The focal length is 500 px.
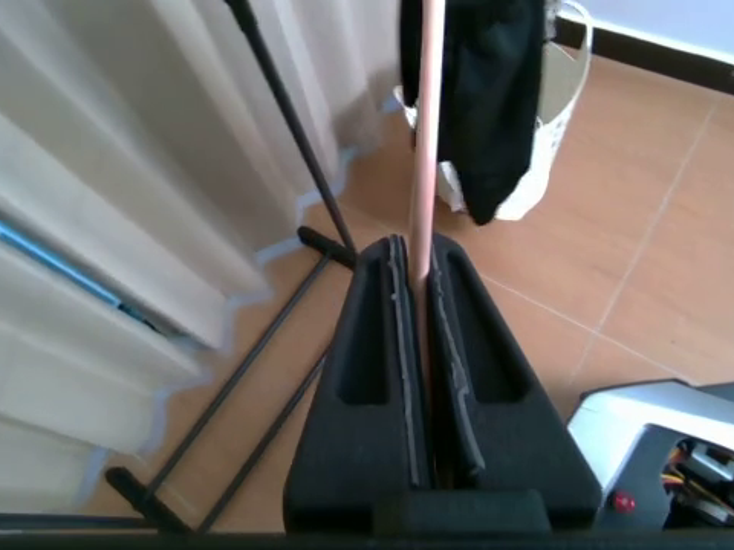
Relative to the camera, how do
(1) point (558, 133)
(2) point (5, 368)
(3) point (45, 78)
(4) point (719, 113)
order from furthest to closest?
(4) point (719, 113) → (1) point (558, 133) → (2) point (5, 368) → (3) point (45, 78)

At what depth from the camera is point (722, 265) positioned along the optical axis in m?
1.159

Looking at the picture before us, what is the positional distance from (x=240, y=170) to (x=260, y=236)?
241 mm

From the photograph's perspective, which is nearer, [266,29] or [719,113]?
[266,29]

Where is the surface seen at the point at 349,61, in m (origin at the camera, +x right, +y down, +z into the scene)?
(-0.046, -0.536, 1.256)

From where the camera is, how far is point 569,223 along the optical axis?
128.4cm

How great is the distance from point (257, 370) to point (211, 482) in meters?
0.275

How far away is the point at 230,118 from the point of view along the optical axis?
102.2 cm

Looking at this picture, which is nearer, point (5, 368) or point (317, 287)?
point (5, 368)

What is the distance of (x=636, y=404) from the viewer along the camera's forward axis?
80.6cm

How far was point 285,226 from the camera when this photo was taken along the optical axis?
134.2 cm

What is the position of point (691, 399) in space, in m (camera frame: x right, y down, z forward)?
(0.524, 0.202, 0.797)

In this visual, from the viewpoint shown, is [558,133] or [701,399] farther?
[558,133]

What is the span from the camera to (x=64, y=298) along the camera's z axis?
0.888 m

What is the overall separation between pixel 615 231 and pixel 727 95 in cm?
56.0

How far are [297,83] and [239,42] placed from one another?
6.68 inches

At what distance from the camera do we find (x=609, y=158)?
1355 mm

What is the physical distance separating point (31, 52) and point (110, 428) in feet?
2.549

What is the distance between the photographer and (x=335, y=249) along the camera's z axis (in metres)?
1.347

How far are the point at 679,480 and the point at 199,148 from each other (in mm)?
1064

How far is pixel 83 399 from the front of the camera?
3.400ft

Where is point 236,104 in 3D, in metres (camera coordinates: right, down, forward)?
(-0.278, -0.361, 1.059)

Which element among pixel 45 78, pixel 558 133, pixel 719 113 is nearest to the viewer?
pixel 45 78
